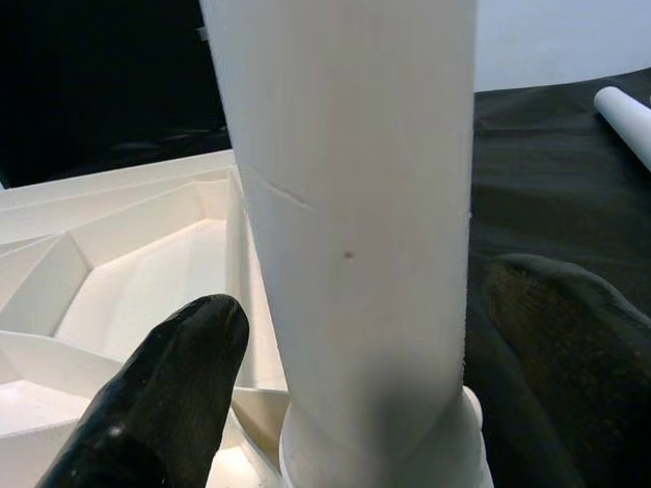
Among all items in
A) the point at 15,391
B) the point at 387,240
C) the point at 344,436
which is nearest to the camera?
the point at 387,240

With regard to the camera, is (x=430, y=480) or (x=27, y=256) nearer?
(x=430, y=480)

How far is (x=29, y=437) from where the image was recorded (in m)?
0.118

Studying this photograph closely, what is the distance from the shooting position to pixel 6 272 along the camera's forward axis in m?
0.266

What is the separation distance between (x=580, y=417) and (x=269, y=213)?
0.193 ft

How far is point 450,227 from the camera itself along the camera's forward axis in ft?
0.213

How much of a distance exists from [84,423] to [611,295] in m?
0.085

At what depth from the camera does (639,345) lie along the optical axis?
0.198 feet

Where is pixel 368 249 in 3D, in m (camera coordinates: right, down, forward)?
(0.006, 0.001, 0.060)

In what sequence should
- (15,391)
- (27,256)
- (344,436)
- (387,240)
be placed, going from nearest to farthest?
(387,240), (344,436), (15,391), (27,256)

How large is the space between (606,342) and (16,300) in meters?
0.279

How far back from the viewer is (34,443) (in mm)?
119

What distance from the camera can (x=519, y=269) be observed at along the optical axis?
86mm

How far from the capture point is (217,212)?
34.0 cm

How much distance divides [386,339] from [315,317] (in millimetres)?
12

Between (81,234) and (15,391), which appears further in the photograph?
(81,234)

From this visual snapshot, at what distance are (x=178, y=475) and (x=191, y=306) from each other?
3.3cm

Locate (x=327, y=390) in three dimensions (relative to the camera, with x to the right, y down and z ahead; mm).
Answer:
(0, 27, 78)

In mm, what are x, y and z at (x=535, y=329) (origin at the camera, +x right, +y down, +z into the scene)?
(40, 16, 79)

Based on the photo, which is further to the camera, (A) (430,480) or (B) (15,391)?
(B) (15,391)

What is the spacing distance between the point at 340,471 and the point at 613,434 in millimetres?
51

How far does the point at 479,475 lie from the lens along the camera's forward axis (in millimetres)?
99

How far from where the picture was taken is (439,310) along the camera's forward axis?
71 millimetres
